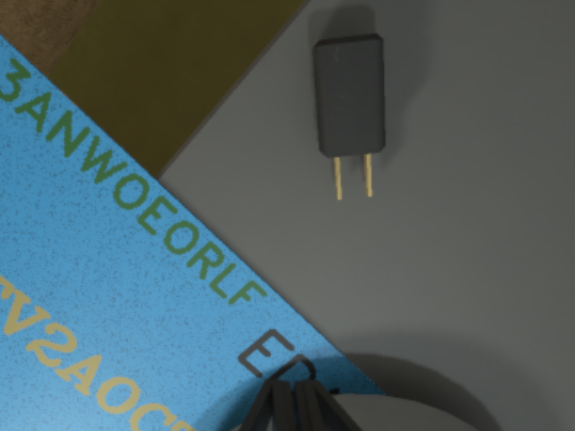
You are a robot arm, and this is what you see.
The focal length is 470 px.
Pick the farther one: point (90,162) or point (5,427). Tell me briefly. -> Point (5,427) is the more distant one.
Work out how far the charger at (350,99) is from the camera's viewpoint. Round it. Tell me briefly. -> Looks like 0.18 m.
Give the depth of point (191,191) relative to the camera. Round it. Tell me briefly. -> About 0.21 m.
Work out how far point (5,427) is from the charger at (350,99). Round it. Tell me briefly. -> About 0.25 m, straight-line.
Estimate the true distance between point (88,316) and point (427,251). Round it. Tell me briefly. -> Estimated: 0.17 m.
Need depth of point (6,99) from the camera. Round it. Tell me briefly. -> The camera is 0.20 m from point (6,99).
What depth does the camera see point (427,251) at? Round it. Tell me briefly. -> Point (427,251) sits about 0.22 m away.
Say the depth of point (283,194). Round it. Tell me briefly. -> It's about 0.21 m away.
